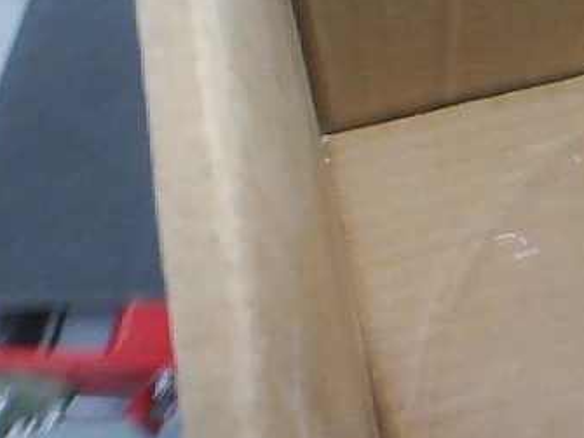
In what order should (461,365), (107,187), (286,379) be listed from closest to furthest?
(286,379)
(461,365)
(107,187)

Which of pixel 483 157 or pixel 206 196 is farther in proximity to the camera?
pixel 483 157

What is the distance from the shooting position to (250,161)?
114 millimetres

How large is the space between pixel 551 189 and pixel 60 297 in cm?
39.8

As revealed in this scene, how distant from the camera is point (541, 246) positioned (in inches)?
11.21

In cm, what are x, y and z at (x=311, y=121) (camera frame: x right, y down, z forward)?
(0.6, -2.8, 25.0)

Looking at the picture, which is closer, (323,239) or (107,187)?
(323,239)

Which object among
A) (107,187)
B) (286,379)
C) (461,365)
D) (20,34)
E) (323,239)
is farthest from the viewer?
(20,34)

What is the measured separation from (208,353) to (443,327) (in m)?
0.19

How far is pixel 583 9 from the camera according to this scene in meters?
0.28

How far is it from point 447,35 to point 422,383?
0.11 metres

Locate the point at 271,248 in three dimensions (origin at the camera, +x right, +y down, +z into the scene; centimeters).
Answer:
(-0.3, 0.4, 11.1)

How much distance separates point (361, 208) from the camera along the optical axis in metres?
0.30

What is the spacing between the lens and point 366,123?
30.8 centimetres

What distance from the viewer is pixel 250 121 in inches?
4.64

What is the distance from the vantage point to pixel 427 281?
285mm

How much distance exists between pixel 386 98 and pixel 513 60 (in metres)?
0.04

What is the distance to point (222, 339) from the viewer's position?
3.78 inches

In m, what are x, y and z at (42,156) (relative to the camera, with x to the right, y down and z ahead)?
(-0.179, -0.045, 0.641)

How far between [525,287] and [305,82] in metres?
0.11

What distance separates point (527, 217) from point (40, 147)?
442 millimetres

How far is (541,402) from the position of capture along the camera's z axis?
26.3 centimetres

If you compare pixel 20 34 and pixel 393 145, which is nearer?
pixel 393 145
